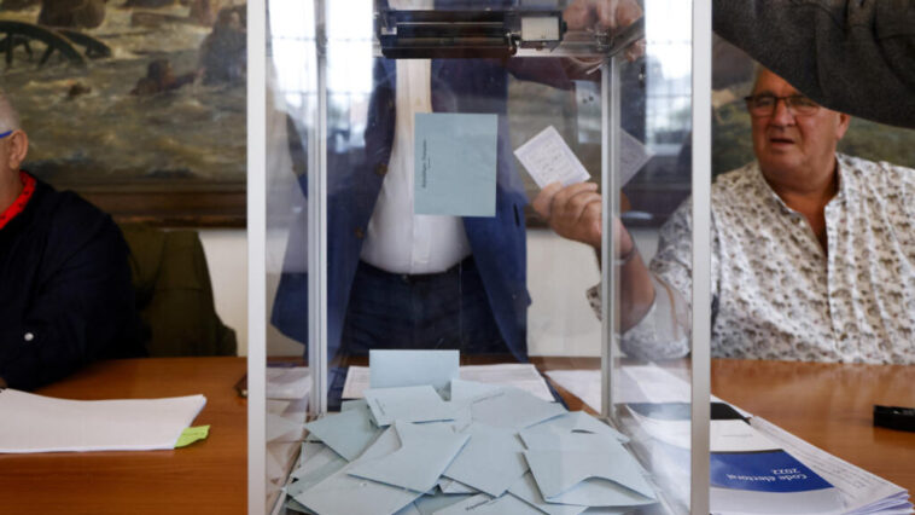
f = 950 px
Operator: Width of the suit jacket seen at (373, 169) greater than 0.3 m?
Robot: yep
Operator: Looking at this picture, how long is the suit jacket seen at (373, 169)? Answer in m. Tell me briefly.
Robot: 0.90 m end to end.
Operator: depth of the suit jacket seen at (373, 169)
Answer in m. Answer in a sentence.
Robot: That's 2.36 m.
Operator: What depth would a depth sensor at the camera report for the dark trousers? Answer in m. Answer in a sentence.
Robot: The depth is 2.35 m.
